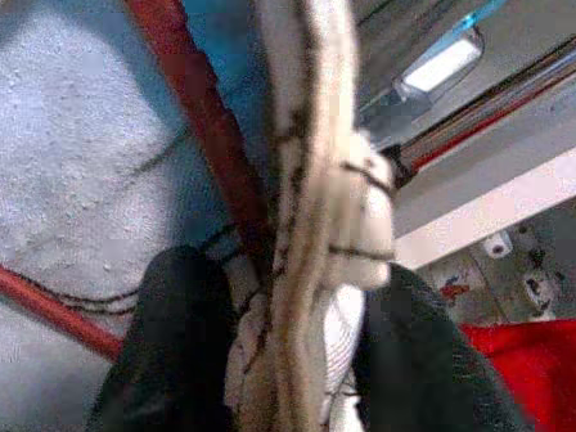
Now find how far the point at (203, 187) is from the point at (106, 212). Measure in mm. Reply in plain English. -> Looks like 21 millimetres.
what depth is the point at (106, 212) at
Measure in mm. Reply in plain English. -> 95 millimetres, roughly.
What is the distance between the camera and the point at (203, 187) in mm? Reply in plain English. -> Close to 88 millimetres.
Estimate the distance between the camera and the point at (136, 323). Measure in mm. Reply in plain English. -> 72 millimetres or so.
